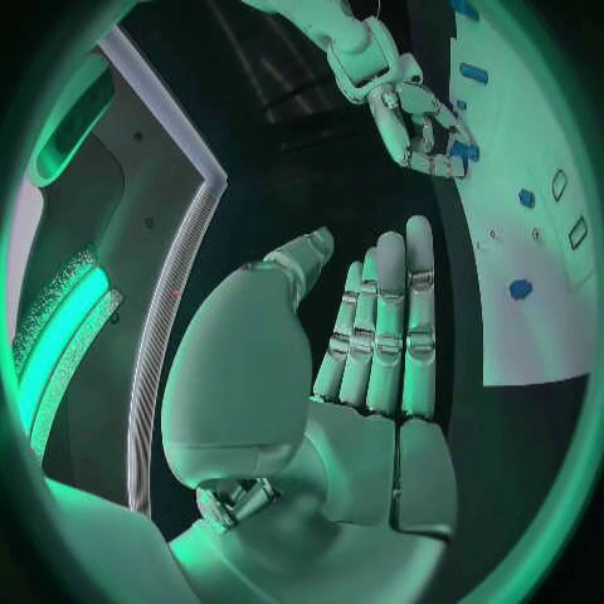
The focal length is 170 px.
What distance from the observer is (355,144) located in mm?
916

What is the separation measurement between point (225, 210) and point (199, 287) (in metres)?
0.521

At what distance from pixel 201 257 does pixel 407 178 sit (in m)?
1.337

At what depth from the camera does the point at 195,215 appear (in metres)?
1.070

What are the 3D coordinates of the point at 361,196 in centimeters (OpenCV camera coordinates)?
(28.6, -42.2, 76.9)

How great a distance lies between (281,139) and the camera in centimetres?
111.5

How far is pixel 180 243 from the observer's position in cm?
98.9

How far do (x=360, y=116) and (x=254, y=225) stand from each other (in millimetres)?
955

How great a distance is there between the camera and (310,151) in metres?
1.037

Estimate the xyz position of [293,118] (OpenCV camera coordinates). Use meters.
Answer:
(-0.087, -1.119, 1.013)

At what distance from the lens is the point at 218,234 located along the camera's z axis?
1.076 m

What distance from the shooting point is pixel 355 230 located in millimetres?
718

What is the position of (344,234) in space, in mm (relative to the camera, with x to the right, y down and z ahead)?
(177, -242, 737)

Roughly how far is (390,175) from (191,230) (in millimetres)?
1343

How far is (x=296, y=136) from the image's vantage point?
107.6cm

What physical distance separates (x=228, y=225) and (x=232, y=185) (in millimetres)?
432

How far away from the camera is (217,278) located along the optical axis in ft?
3.063

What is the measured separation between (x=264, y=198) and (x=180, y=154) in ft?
2.502
